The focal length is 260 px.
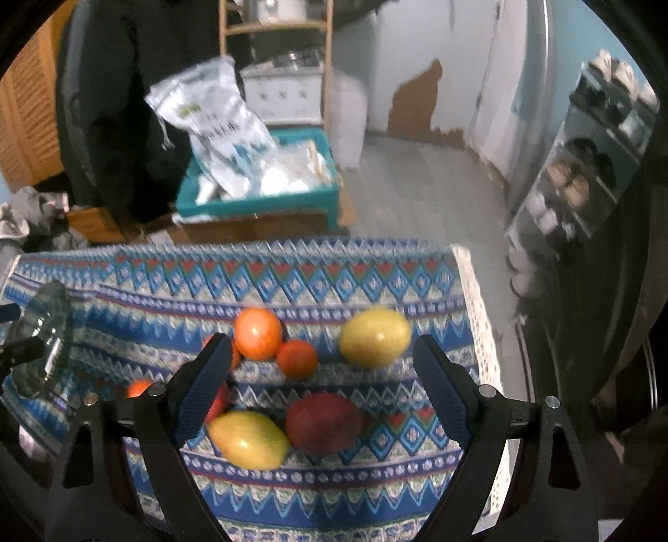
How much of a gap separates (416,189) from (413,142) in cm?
54.8

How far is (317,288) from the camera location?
1.160 feet

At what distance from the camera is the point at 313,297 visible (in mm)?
349

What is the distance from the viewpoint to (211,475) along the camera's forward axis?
198mm

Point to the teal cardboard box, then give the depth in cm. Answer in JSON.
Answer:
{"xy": [258, 204], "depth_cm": 49.9}

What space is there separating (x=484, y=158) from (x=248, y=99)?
4.861 ft

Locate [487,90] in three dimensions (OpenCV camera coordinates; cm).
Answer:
(102.1, -111.5, 106.1)

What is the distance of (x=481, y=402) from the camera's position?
0.063 m

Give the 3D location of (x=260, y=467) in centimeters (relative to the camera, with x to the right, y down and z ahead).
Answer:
(-6.1, 19.3, 19.1)

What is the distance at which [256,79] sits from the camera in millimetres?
529

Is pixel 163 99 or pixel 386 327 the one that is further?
pixel 163 99

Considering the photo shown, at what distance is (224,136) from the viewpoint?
50.7 centimetres

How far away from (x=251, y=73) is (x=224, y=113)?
0.480 feet

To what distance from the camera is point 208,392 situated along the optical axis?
0.273ft

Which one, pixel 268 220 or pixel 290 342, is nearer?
pixel 290 342

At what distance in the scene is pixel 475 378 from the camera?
257mm

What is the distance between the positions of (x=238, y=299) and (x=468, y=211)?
1.114 metres

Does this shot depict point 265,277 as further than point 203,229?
No

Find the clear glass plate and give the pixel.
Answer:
(57, 322)
